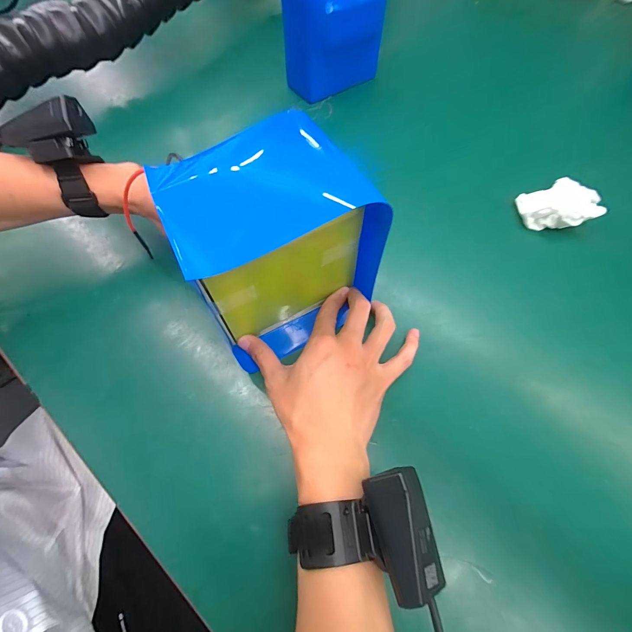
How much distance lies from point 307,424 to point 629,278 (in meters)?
0.766

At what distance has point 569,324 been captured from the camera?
2.392ft

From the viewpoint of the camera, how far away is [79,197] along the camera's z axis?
30.4 cm

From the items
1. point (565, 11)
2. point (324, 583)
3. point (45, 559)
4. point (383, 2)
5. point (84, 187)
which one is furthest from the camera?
point (565, 11)

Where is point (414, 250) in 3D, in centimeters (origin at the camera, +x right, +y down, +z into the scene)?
(26.7, -17.6, 87.7)

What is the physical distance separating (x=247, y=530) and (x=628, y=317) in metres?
0.813

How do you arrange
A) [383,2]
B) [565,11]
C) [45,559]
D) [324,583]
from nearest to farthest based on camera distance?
[324,583] → [45,559] → [383,2] → [565,11]

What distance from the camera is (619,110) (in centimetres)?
61.0

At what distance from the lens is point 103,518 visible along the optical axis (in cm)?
36.1

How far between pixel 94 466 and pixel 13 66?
55.3 cm

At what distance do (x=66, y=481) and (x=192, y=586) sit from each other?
0.779 feet

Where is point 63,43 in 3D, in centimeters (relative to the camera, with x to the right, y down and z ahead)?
(-36.3, -39.2, 46.8)

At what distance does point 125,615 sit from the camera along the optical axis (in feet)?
1.093

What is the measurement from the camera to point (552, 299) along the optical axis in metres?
0.744

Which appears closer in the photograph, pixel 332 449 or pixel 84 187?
pixel 332 449

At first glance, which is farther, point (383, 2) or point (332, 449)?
point (383, 2)

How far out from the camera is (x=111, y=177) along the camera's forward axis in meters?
0.322

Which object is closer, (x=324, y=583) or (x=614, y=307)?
(x=324, y=583)

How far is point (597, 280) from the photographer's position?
68.6 centimetres

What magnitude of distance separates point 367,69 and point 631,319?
2.288 ft

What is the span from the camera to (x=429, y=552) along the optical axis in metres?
0.196

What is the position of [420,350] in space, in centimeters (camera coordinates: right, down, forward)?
(27.9, 9.2, 86.6)

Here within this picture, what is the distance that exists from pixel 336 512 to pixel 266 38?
0.795 meters
